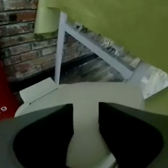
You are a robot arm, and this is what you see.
Order the point at x=49, y=6 and the point at x=131, y=21 by distance to the camera: which is closest?

the point at x=131, y=21

What depth would a depth sensor at the camera report for the point at x=129, y=1? Roughly is fine. Spell it out.

fifteen centimetres

What's the spatial distance between the point at x=129, y=1 and the point at x=46, y=94? Roughly is fine. Spell it out.

thirty centimetres

